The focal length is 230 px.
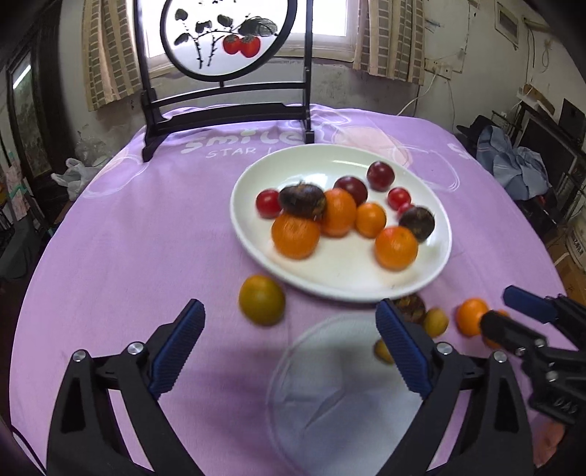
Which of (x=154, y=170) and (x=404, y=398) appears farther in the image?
(x=154, y=170)

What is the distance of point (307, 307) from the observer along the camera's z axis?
0.190 meters

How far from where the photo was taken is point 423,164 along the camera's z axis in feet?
1.150

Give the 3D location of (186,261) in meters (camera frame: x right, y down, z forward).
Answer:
(-0.108, 0.022, 0.219)

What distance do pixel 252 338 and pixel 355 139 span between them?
0.391 metres

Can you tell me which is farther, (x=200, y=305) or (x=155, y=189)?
(x=155, y=189)

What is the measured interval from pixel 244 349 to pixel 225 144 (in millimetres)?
351

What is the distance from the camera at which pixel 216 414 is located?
12.7 centimetres

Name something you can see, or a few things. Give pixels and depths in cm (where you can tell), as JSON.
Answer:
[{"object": "white plate", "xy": [340, 278], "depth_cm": 20.1}, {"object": "purple cloth", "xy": [145, 238], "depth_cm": 23.8}, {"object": "round painted screen", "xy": [224, 40]}]

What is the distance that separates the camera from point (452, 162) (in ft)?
1.198

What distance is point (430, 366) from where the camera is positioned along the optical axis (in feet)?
0.196

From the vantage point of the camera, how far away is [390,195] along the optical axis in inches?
10.29

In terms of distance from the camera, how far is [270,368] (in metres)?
0.156

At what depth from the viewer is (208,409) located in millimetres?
129

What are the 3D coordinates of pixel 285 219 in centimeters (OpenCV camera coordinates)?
(-0.4, -1.9, 20.0)

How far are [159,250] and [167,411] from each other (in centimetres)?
17.1

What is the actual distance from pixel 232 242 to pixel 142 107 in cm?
39.1

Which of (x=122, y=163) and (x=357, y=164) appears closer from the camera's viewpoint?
(x=357, y=164)
